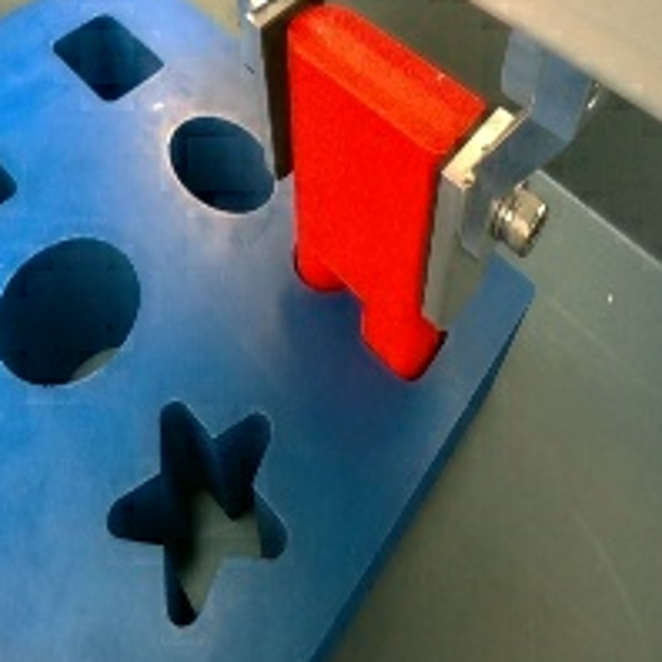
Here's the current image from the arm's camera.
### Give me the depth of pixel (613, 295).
24.3 cm

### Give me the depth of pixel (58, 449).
13.7 cm

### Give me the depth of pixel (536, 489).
19.9 cm

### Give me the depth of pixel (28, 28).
21.8 cm

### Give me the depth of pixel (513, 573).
18.5 cm

